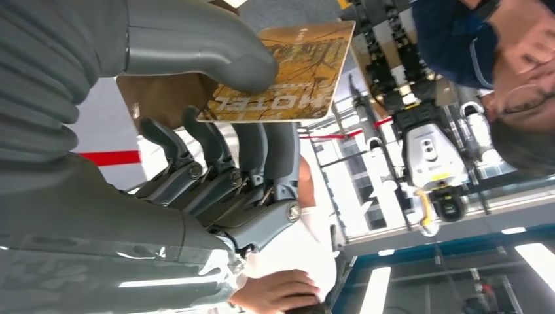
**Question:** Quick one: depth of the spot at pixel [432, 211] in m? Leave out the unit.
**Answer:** 1.79

